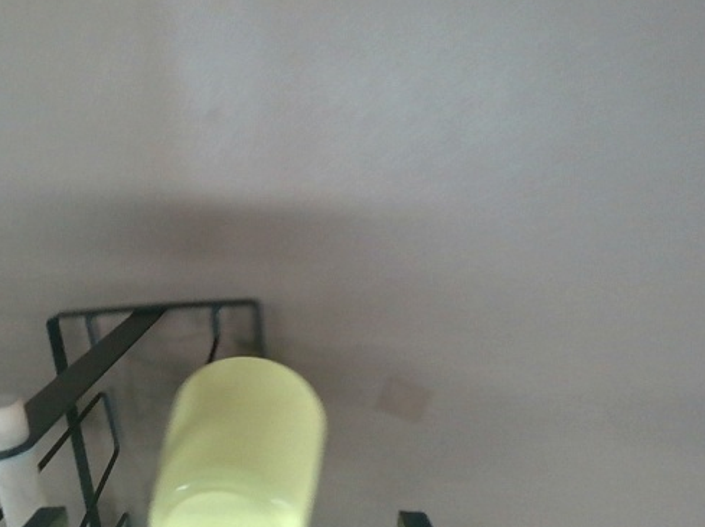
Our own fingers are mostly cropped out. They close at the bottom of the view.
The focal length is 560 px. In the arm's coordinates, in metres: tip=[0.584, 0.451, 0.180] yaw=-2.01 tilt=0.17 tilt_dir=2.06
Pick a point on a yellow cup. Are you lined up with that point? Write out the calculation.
Yellow cup: pixel (238, 470)
Where the gripper would land: (263, 424)
Gap right in the image ~ -0.007 m
Gap up in the image ~ -0.008 m
Image right, in the arm's axes = (cos(yaw), sin(yaw)) = (cos(-2.01), sin(-2.01)) = (-0.425, -0.905)
Image up, in the arm's axes = (-sin(yaw), cos(yaw)) = (0.905, -0.425)
Move = gap right * image right + gap up * image up = -0.007 * (-0.425, -0.905) + (-0.008) * (0.905, -0.425) = (-0.004, 0.010) m
Goal = tip + move = (0.584, 0.451) + (-0.004, 0.010) = (0.580, 0.461) m
Length of the move = sqrt((-0.004)**2 + 0.010**2) = 0.011 m
Lined up (within 0.02 m)? 0.011 < 0.02, so yes
